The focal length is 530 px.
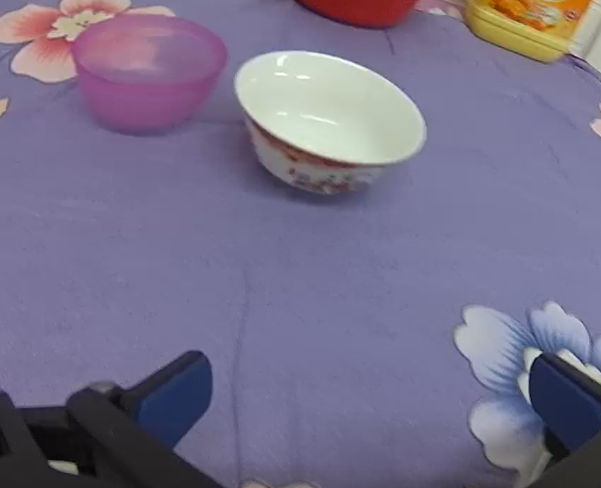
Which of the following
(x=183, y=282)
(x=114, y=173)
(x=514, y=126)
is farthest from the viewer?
(x=514, y=126)

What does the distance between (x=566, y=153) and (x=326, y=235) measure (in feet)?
0.928

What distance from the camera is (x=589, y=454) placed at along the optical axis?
67 millimetres

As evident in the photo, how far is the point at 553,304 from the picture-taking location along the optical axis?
299mm

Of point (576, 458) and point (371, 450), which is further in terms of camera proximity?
point (371, 450)

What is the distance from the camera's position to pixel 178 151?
310 millimetres

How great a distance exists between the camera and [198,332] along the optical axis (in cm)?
23.3

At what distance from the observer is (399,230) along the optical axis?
31.1 centimetres

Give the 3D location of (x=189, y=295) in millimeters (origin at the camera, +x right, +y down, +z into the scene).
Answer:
(-53, 24, 245)

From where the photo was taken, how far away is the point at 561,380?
111 millimetres

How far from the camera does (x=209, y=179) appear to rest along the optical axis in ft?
0.988

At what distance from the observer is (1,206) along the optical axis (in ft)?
0.813

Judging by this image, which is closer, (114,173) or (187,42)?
(114,173)

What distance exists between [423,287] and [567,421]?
7.03 inches

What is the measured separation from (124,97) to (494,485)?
0.901 feet

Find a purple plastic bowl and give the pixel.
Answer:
(149, 72)

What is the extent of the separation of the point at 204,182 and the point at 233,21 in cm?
22.6

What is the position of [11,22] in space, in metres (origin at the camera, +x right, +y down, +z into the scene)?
(-0.252, -0.181, 0.370)
